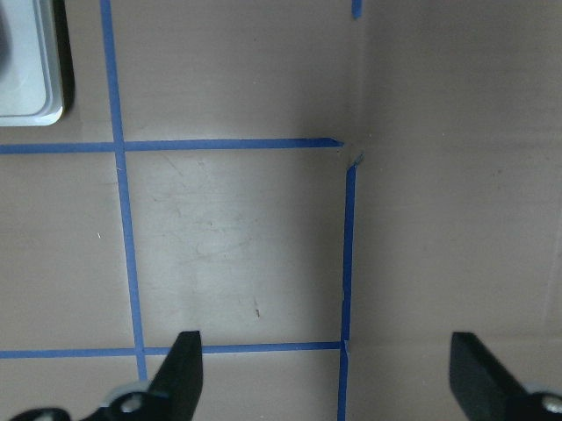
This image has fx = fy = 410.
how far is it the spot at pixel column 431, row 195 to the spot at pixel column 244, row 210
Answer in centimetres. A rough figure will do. 20 cm
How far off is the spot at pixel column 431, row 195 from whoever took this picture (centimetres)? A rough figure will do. 45 cm
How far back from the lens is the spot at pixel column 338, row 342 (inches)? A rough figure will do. 19 in
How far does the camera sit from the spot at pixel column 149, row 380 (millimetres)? 496 mm
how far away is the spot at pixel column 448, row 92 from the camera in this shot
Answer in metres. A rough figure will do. 0.42 m
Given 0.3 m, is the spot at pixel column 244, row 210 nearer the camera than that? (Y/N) N
